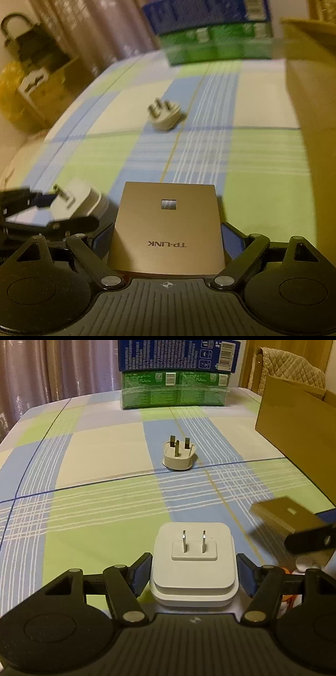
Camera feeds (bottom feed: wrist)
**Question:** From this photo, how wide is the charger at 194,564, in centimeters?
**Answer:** approximately 5.5 cm

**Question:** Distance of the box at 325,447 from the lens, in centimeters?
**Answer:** approximately 26.3 cm

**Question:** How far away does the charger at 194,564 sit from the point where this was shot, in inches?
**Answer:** approximately 5.1 in

